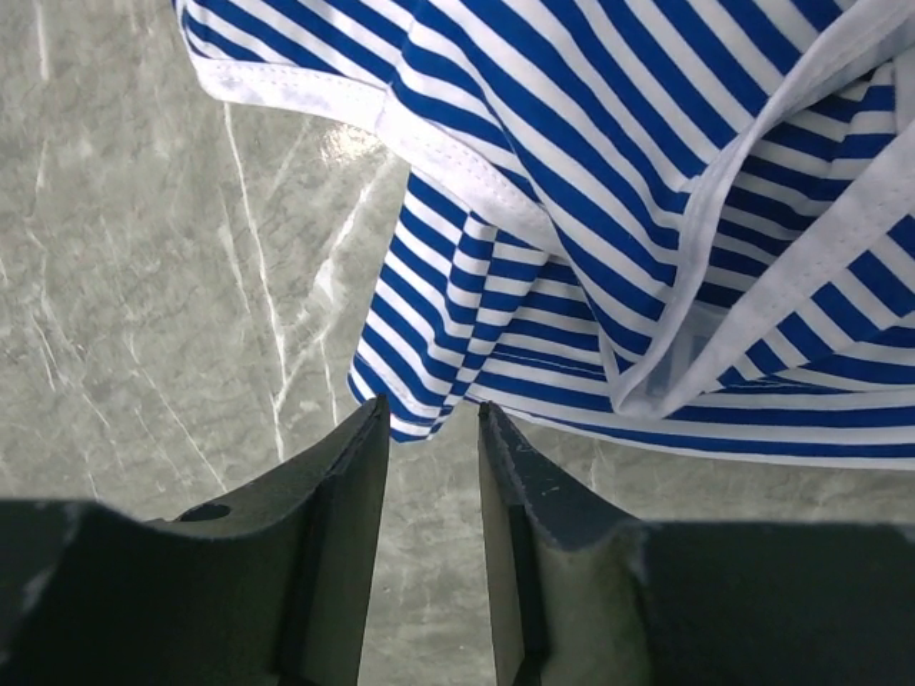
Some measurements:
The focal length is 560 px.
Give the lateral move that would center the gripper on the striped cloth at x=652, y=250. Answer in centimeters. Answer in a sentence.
That's 5.3 cm to the right.
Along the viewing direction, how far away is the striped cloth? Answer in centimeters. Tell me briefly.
Approximately 13.3 cm.
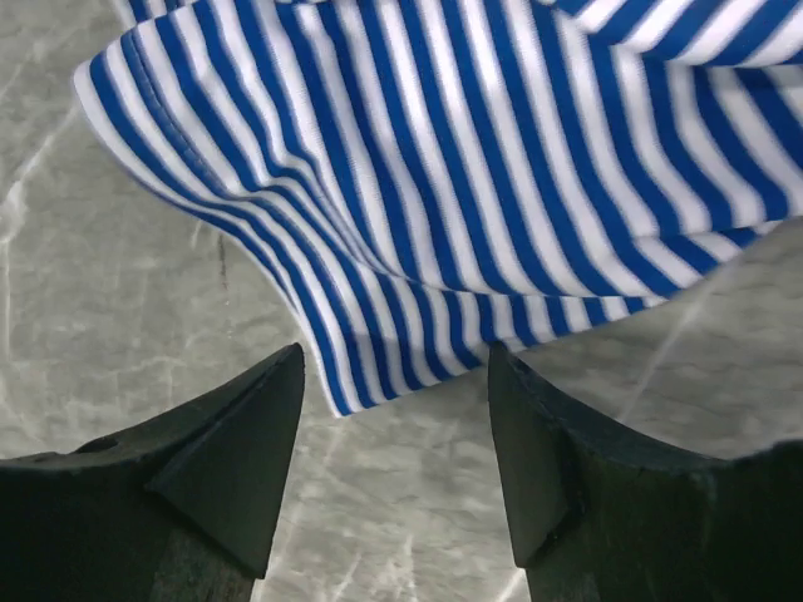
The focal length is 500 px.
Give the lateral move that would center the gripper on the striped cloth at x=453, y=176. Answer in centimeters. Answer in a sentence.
That's 1.6 cm to the right.
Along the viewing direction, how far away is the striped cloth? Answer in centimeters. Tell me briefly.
Approximately 12.3 cm.
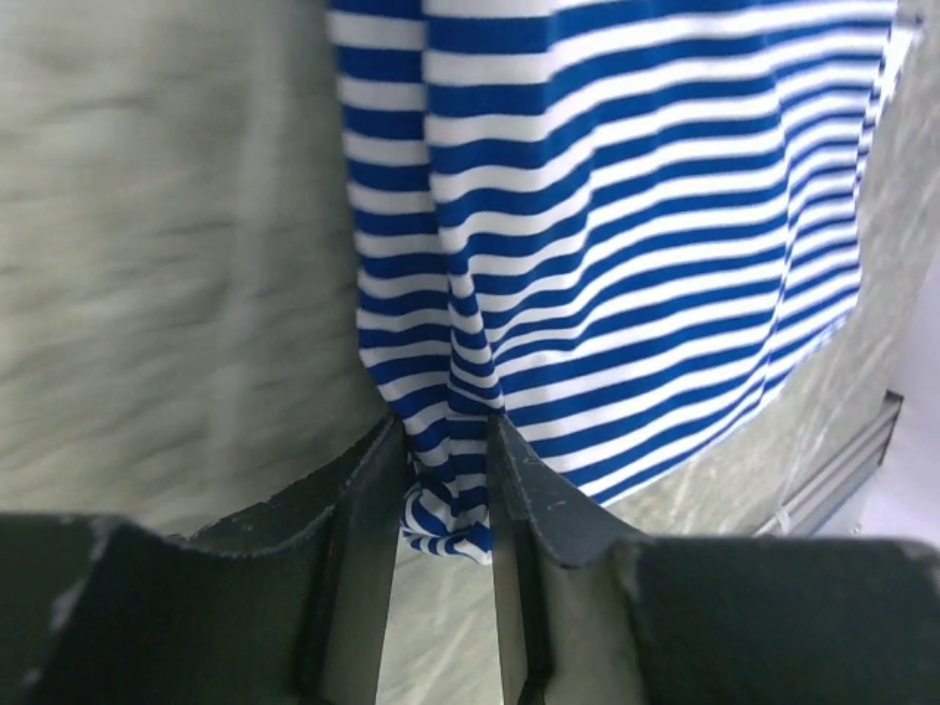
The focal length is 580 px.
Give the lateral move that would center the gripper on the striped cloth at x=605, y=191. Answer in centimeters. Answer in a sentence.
That's 3.9 cm to the right.
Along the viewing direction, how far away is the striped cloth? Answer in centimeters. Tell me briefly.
Approximately 14.0 cm.
